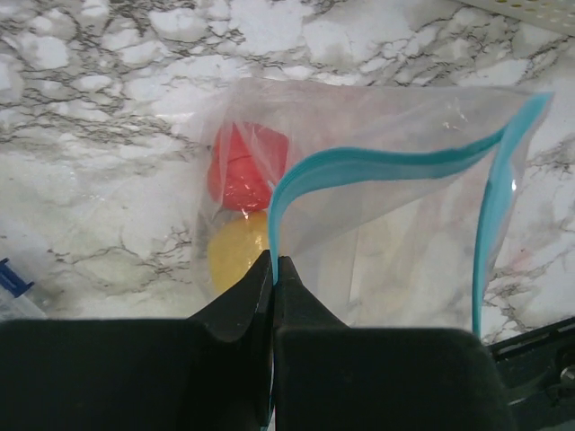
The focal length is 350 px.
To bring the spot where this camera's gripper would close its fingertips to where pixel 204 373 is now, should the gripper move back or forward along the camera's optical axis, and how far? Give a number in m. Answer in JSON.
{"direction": "back", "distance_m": 0.106}

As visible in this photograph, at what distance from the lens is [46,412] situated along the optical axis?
0.028 meters

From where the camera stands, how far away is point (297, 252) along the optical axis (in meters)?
0.326

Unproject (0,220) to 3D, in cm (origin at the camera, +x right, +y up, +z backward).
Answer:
(-21.6, 0.0, -26.0)

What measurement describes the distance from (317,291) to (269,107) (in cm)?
17.3

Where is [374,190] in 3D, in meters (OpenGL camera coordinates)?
(0.080, 0.027, -0.333)

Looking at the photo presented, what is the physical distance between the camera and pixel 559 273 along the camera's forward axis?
40.1 cm

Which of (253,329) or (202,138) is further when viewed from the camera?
(202,138)

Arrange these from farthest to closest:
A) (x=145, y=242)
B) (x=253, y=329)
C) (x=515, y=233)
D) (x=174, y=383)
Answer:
(x=515, y=233) → (x=145, y=242) → (x=253, y=329) → (x=174, y=383)

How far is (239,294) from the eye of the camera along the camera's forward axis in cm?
9.6

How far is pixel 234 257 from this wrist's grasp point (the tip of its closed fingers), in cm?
13.2

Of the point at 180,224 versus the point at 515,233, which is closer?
the point at 180,224

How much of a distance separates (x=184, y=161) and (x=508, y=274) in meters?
0.356

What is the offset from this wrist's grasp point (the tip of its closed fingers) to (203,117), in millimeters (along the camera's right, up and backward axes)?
(-62, 100, -127)

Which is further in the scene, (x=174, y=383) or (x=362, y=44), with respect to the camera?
(x=362, y=44)

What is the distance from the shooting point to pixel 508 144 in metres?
0.352

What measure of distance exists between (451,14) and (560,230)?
0.861 ft

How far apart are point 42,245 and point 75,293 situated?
1.78 inches

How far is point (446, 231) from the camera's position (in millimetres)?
352

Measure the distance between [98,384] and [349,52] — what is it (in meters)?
0.310

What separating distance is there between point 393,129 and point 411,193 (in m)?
0.064

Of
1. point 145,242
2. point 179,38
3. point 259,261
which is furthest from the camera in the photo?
point 145,242

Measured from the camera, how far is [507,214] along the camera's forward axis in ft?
1.199

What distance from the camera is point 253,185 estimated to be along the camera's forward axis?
0.275m

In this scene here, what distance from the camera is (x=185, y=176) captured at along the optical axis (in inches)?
11.15

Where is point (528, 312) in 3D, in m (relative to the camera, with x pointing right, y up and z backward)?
(0.277, -0.107, -0.403)

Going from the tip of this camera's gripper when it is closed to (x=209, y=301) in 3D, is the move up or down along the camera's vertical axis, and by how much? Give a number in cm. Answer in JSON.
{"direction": "down", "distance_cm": 5.3}
